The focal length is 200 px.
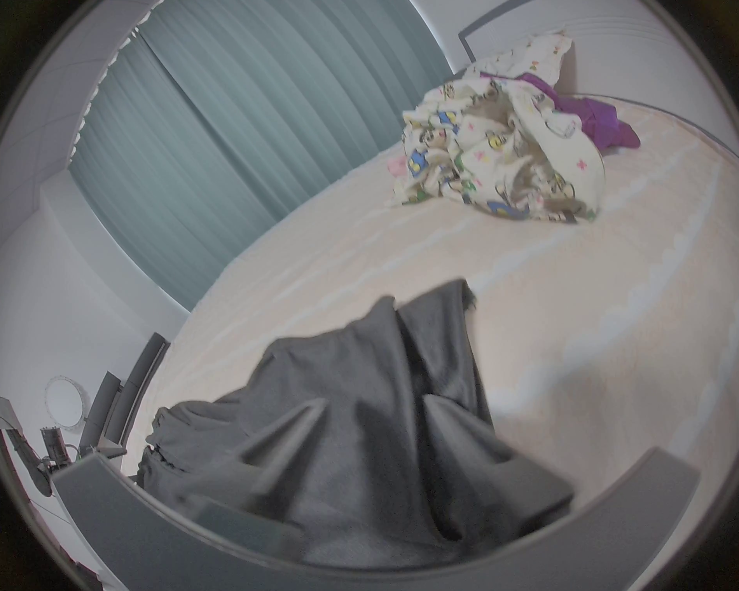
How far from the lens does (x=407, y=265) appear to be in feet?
0.62

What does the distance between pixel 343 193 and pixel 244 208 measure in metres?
1.19

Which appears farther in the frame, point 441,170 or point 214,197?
point 214,197

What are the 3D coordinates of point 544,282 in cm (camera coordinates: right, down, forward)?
(11.3, -0.9, 10.5)

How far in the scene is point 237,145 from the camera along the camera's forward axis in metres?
1.04

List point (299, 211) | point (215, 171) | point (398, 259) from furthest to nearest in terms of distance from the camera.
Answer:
point (215, 171), point (299, 211), point (398, 259)

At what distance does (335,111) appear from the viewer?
1010mm

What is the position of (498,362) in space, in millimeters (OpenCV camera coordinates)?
(70, 36, 95)

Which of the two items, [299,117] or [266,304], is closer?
[266,304]

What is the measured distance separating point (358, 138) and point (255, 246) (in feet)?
3.16

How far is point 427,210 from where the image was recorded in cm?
24.3

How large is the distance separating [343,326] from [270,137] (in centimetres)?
153.4

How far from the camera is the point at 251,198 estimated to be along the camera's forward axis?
1.31 m

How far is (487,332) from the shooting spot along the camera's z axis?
0.357ft

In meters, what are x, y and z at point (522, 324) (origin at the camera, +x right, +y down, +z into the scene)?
(0.089, 0.017, 0.099)

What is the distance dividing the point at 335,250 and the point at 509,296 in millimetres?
247

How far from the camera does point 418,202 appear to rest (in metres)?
0.27

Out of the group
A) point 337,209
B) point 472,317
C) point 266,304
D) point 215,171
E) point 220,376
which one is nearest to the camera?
point 472,317

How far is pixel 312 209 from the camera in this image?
738 mm

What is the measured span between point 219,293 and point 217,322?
0.35 meters

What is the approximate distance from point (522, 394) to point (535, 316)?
47 millimetres

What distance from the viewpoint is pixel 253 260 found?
0.70 meters

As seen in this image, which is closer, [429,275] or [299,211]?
[429,275]
